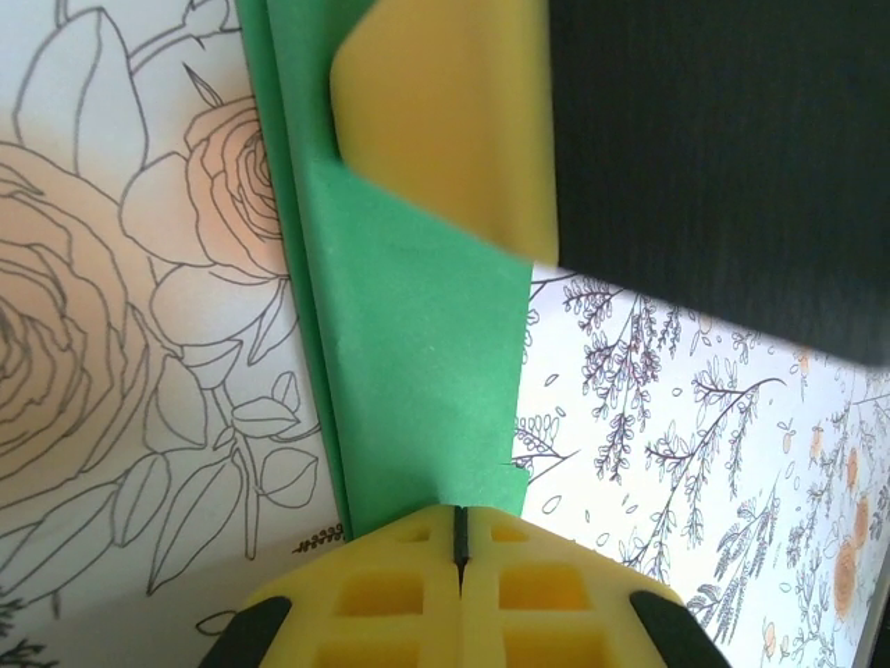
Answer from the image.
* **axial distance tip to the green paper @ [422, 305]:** 1.5 cm
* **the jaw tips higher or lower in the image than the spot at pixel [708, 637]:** higher
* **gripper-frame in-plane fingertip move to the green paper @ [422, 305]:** 0.7 cm left, 3.6 cm up
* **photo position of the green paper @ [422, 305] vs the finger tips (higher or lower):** higher
